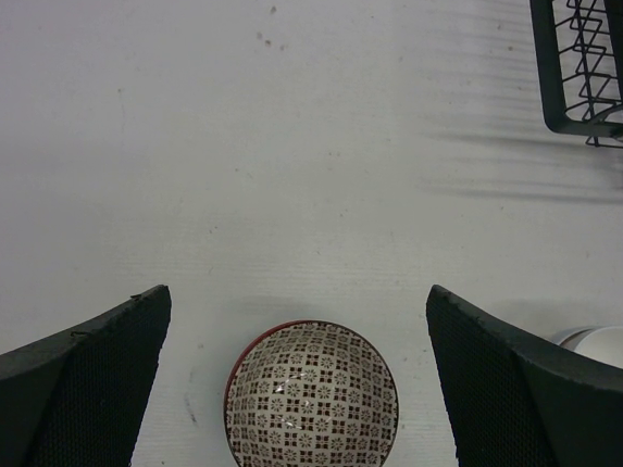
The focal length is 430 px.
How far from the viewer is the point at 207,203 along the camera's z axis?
0.37 metres

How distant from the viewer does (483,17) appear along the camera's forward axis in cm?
45.9

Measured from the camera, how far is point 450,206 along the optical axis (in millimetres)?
405

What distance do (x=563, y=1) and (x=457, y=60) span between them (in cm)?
15.6

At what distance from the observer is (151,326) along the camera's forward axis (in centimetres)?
13.4

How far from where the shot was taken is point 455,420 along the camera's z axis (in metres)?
0.12

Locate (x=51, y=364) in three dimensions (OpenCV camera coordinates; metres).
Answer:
(-0.052, 0.026, 0.084)

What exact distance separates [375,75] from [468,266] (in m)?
0.21

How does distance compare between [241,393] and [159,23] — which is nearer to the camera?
[241,393]

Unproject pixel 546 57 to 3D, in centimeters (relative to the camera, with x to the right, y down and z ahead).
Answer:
(16.9, -12.7, 30.4)

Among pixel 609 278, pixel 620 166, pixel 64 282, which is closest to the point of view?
pixel 64 282

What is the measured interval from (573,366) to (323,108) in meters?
0.36

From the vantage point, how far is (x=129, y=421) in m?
0.12

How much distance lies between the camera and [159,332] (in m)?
0.14

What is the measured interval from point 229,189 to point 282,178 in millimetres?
47

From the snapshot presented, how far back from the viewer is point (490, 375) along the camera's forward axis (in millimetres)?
93

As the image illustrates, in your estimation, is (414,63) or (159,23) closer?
(159,23)

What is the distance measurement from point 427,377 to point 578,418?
327mm

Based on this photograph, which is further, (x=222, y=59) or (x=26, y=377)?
(x=222, y=59)

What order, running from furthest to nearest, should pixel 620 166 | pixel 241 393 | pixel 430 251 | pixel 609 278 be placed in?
pixel 620 166, pixel 609 278, pixel 430 251, pixel 241 393

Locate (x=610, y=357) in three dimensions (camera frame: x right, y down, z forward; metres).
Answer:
(0.246, 0.102, 0.339)

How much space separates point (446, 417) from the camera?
36.2cm
